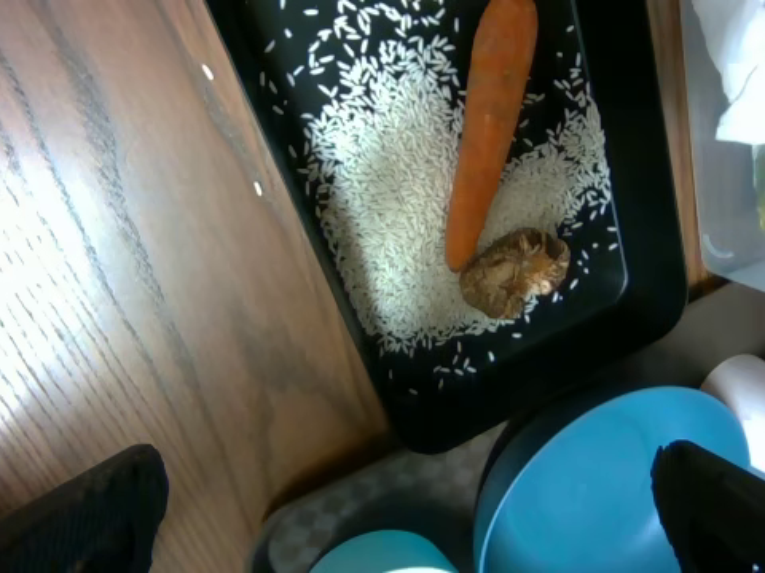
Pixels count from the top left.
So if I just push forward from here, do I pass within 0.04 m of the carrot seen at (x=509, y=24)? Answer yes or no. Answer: No
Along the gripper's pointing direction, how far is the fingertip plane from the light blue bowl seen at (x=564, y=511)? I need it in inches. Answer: 7.6 in
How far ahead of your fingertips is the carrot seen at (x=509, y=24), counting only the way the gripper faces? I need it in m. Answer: 0.191 m
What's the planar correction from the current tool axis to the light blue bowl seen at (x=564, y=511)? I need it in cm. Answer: Right 11.0 cm, then down 23.6 cm
